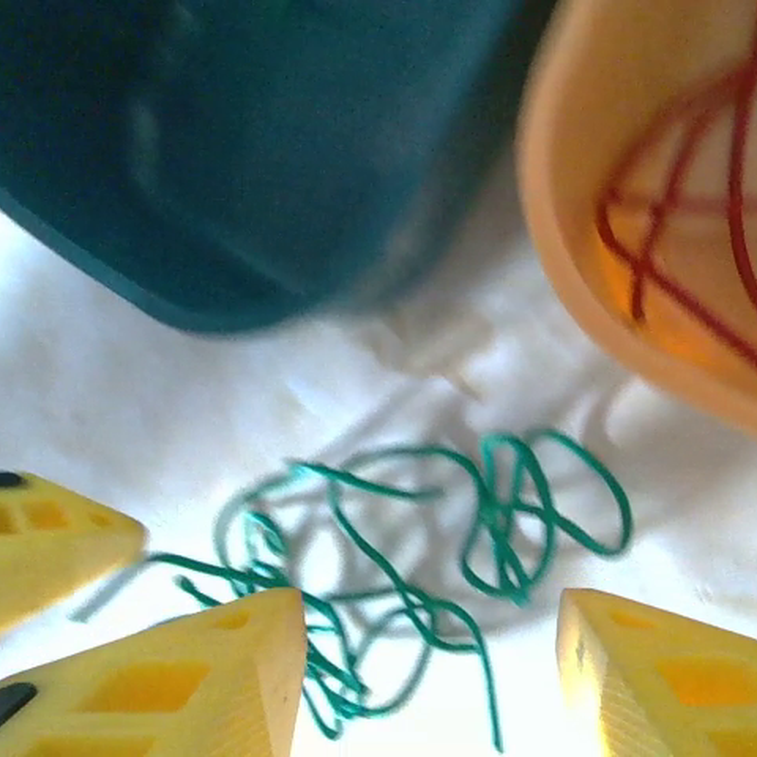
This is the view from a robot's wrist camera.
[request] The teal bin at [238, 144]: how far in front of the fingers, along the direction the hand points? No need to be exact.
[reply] about 17 cm
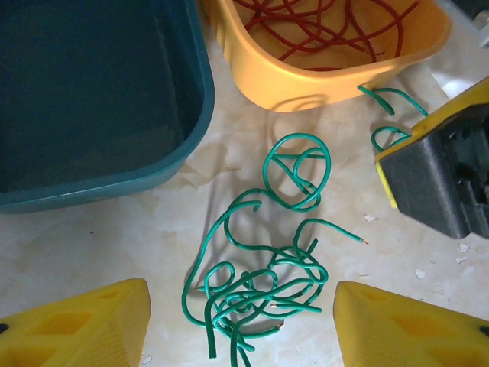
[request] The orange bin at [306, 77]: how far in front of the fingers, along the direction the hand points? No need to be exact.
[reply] about 12 cm
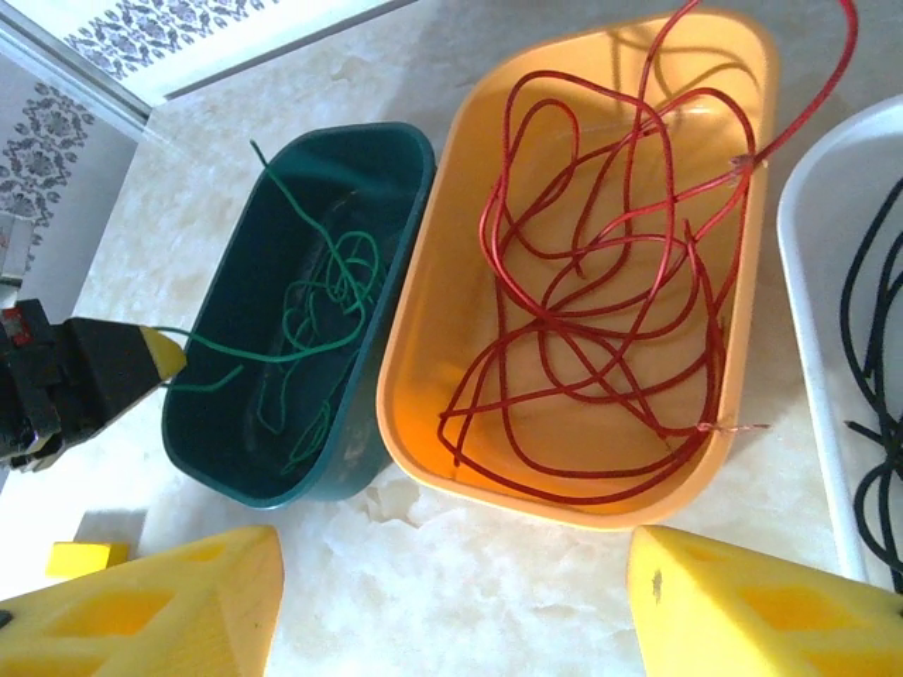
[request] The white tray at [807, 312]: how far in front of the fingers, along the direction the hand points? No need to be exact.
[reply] about 11 cm
